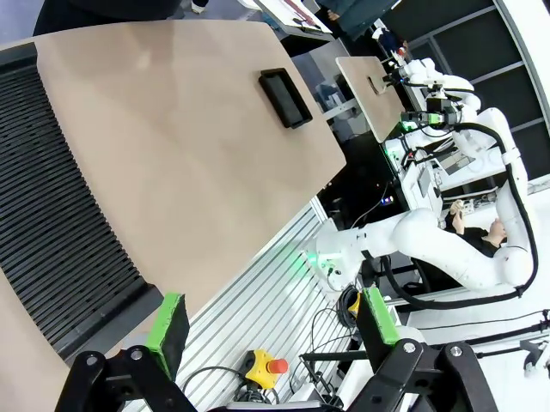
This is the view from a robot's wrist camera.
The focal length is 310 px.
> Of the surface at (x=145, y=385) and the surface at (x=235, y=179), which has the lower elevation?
the surface at (x=235, y=179)
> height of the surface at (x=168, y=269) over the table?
around 0.0 centimetres
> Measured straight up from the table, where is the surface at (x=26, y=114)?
around 2.3 centimetres
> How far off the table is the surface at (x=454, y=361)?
around 44.8 centimetres
